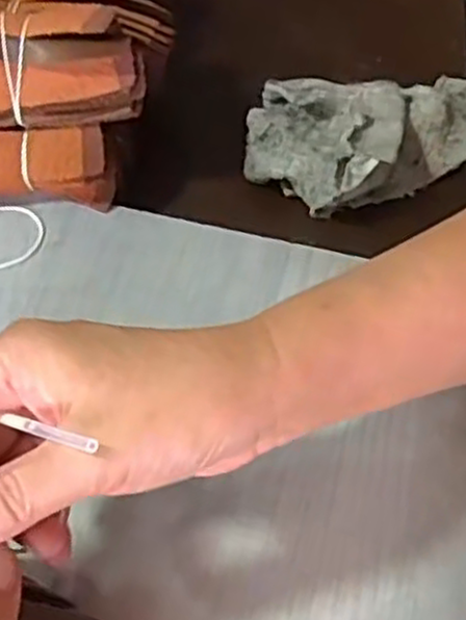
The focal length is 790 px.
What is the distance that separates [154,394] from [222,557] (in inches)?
4.55

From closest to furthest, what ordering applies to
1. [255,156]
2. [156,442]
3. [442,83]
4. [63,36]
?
1. [156,442]
2. [63,36]
3. [255,156]
4. [442,83]

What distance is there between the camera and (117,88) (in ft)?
1.301

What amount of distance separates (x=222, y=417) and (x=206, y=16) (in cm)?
36.7

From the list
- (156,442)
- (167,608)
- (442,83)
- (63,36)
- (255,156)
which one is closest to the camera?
(156,442)

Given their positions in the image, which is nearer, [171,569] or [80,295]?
[171,569]

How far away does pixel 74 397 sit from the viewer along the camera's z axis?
254 millimetres

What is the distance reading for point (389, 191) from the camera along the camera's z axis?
0.449 metres

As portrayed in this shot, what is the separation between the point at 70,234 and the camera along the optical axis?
0.429m

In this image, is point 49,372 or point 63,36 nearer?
point 49,372

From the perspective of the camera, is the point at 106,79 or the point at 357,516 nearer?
the point at 357,516

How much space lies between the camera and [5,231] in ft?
1.409

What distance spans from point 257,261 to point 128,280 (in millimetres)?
70

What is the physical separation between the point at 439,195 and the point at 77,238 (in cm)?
20.8

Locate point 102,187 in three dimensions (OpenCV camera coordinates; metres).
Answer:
(-0.071, -0.067, 0.428)

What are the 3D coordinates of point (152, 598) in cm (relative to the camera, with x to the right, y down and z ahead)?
(-3.4, 12.0, 32.9)

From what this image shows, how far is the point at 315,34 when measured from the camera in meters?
0.536

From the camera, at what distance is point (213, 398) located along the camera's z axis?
10.14 inches

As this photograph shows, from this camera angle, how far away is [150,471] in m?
0.255

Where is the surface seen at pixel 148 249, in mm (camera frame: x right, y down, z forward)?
(-46, -33, 423)

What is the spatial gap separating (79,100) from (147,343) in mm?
189

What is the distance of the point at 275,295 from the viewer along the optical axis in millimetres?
412

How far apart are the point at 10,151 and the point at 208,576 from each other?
242mm
